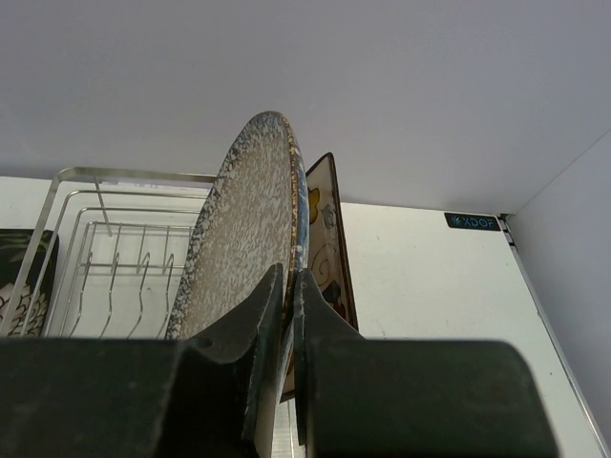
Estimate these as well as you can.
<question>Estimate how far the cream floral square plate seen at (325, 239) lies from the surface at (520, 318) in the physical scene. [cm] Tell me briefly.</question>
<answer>Close to 42.4 centimeters.</answer>
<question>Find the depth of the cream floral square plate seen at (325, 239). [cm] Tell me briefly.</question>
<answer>The camera is 33.9 centimeters from the cream floral square plate seen at (325, 239).</answer>
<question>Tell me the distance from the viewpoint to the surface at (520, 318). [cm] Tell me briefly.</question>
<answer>The camera is 58.4 centimeters from the surface at (520, 318).</answer>
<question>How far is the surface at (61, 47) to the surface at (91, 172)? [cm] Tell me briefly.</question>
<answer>I'd say 13.3 centimeters.</answer>
